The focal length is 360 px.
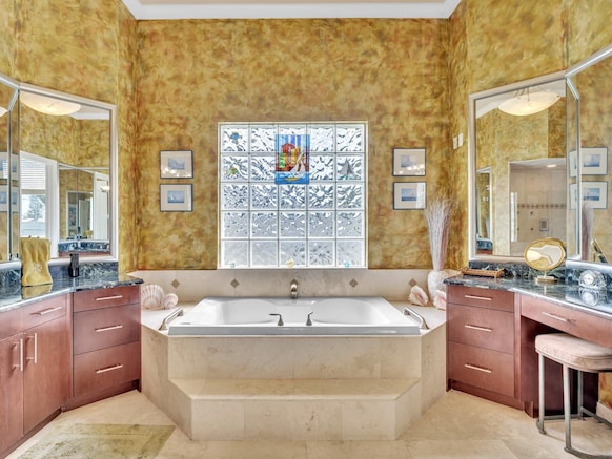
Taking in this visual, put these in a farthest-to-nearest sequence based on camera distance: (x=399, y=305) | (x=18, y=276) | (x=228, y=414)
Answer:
(x=399, y=305), (x=18, y=276), (x=228, y=414)

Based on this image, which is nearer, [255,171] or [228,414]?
[228,414]

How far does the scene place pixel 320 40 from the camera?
330 centimetres

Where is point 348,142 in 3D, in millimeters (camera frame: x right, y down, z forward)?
(406, -839, 3437)

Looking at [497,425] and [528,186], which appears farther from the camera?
[528,186]

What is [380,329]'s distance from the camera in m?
2.29

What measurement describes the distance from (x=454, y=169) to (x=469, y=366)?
5.57 feet

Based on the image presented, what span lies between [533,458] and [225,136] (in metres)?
3.23

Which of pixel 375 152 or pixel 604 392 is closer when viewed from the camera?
pixel 604 392

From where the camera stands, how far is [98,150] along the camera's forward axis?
292 centimetres

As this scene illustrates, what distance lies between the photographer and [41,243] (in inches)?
97.0

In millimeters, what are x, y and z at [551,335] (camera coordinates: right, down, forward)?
(1425, 617, 2126)

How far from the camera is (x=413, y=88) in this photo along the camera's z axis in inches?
132

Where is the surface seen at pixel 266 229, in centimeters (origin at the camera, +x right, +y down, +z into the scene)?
(-38, 0, 343)

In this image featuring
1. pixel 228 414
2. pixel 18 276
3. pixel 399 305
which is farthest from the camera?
pixel 399 305

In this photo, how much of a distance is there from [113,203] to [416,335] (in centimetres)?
259

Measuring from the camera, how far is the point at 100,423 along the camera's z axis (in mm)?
2173

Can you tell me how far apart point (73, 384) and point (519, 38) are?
4031 mm

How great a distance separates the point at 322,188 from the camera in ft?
11.3

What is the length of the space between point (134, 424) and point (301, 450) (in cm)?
106

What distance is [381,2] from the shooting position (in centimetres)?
324

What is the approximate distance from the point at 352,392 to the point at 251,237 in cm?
177

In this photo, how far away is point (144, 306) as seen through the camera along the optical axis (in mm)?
2958
